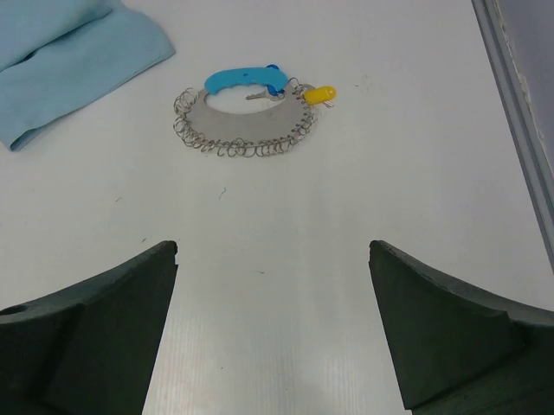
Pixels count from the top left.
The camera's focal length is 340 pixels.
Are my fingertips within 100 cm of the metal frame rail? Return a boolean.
True
